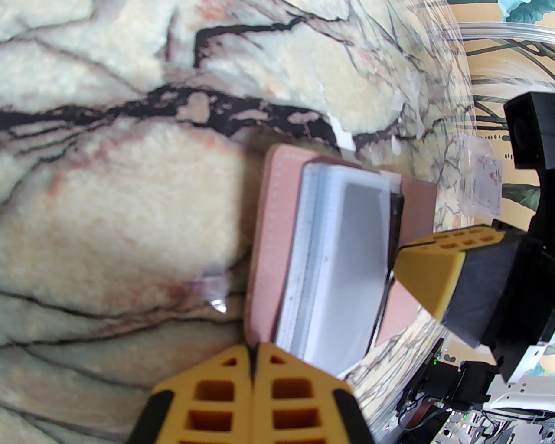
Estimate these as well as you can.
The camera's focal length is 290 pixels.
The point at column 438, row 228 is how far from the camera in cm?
24.4
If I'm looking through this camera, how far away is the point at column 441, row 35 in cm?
26.0
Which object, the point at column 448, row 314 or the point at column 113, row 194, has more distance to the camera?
point at column 448, row 314
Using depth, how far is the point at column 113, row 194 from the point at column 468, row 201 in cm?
43.0
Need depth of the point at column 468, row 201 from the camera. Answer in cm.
32.2
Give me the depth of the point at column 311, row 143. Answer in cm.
10.2
